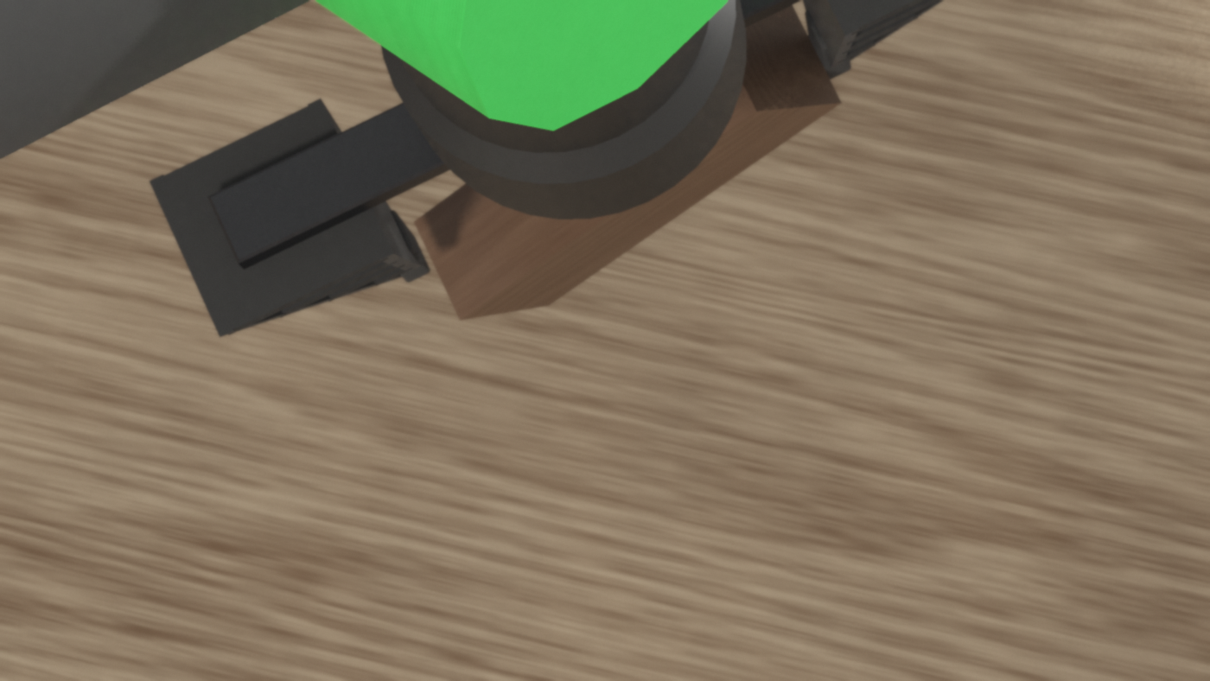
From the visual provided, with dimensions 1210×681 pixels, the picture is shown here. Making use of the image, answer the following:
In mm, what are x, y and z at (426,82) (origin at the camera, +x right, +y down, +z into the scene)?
(-26, -38, 515)

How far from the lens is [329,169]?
579 mm

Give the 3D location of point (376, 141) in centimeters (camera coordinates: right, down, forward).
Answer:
(-3.8, -3.3, 57.9)

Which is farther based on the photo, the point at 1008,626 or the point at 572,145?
the point at 1008,626

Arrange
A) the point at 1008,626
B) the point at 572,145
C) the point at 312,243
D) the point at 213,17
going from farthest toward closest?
the point at 1008,626 → the point at 312,243 → the point at 572,145 → the point at 213,17

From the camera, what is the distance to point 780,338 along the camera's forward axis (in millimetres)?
936

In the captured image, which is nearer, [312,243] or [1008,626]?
[312,243]

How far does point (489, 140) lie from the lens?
1.757 feet

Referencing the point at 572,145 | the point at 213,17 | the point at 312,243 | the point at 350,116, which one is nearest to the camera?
the point at 213,17

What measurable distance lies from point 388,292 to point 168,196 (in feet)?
1.176

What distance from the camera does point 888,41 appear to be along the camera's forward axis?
992mm

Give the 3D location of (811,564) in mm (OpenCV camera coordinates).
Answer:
(53, 58, 897)

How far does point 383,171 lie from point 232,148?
28 millimetres

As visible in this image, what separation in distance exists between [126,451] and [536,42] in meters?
0.546

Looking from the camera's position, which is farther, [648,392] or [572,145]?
[648,392]

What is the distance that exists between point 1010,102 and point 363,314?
0.634ft

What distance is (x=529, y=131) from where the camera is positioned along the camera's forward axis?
52.3 cm

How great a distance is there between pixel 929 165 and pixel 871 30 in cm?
37.3

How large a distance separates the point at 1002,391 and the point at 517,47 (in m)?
0.555

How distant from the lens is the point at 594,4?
395 millimetres

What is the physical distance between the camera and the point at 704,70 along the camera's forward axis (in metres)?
0.541

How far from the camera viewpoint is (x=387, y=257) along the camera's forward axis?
0.583 m

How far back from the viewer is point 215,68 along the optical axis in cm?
98.8
